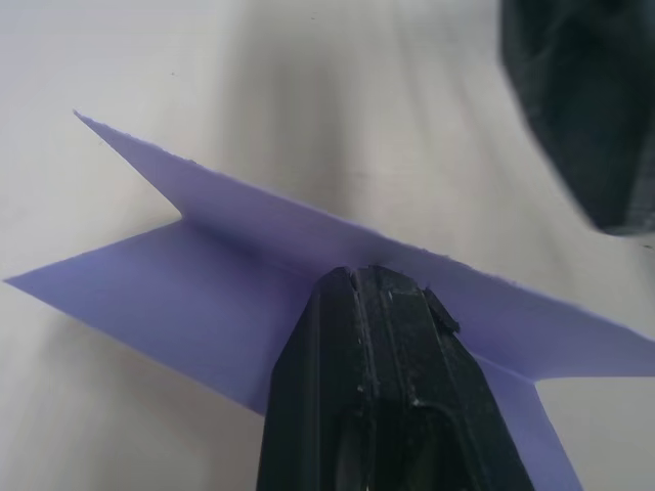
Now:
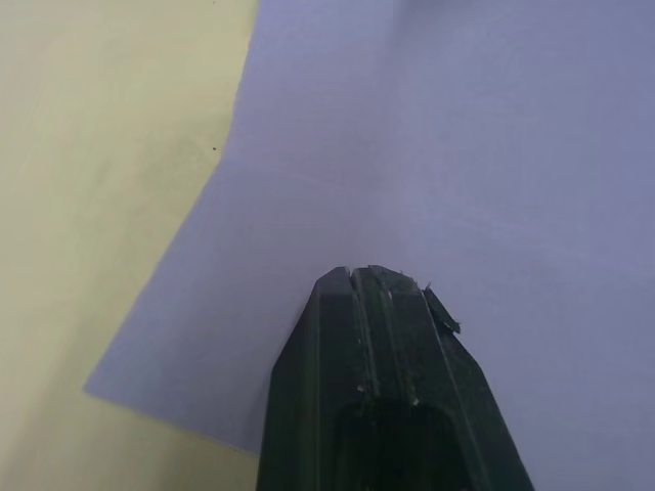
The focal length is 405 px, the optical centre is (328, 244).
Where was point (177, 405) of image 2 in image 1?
out of view
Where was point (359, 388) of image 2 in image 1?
on the gripper
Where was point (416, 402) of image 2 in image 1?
on the gripper
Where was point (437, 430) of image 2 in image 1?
on the gripper
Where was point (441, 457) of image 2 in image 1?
on the gripper
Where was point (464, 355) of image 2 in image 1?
on the gripper
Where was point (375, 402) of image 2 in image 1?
on the gripper
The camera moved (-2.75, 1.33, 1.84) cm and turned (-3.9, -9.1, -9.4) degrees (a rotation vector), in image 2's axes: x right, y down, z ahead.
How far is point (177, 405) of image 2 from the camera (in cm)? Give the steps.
In image 1: out of view, so can't triangulate
Depth by eye ≈ 8.2 cm
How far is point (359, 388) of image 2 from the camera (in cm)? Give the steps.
In image 1: it moves with the camera, so can't triangulate
Depth by eye ≈ 5.7 cm
